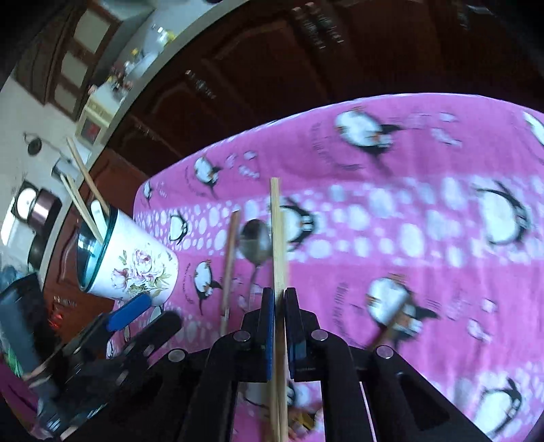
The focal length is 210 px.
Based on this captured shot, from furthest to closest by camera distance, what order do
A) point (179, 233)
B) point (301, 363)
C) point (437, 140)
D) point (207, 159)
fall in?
point (179, 233) > point (207, 159) > point (437, 140) > point (301, 363)

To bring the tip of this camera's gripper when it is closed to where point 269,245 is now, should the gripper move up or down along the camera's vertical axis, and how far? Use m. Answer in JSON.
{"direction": "up", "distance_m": 0.033}

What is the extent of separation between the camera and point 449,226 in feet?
0.359

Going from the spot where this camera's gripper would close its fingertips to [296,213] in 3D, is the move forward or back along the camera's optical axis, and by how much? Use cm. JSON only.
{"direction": "forward", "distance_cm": 5.9}

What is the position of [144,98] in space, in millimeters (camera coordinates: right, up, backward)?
(-503, 558, -554)

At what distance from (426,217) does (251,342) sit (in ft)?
0.456

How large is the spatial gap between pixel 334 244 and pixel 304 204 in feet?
0.159

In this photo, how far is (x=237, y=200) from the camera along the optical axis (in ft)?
0.761

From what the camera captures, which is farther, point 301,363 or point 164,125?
point 164,125

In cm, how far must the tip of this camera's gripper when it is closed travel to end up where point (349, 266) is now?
6.0

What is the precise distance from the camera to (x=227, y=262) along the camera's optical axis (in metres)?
0.208

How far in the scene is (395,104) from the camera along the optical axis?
0.394 feet

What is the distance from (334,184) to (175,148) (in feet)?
3.058

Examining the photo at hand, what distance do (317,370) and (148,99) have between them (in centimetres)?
92.7

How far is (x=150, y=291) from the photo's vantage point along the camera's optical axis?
0.745ft

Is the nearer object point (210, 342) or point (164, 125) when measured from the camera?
point (210, 342)

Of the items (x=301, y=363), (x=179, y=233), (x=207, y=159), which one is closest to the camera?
(x=301, y=363)

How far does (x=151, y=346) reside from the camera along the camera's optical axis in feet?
0.357

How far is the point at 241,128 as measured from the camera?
0.701m

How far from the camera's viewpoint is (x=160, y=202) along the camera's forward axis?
1.068 ft

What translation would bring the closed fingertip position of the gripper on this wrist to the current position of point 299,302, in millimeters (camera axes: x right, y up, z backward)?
(18, -10, -27)

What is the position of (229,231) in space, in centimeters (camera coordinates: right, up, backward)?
(-4.8, 1.2, -22.5)

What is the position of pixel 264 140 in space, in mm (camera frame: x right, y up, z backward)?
(-10, 102, -192)

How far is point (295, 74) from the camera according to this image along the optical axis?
1.510ft

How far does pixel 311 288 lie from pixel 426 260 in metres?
0.088

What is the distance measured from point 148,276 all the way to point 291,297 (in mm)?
196
